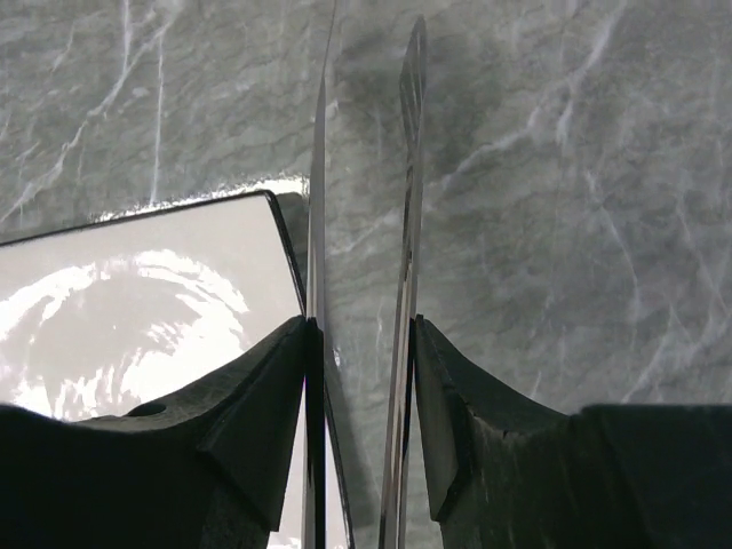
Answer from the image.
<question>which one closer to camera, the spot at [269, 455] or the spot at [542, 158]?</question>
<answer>The spot at [269, 455]</answer>
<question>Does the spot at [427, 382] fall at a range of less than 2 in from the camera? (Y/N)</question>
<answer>N</answer>
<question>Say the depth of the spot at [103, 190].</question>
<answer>10.1 in</answer>
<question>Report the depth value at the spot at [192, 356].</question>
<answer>9.9 in</answer>
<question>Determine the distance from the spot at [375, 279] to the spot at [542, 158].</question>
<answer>4.3 in</answer>
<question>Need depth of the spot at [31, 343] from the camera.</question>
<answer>10.1 in</answer>
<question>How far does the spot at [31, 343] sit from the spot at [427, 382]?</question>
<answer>10.1 in</answer>
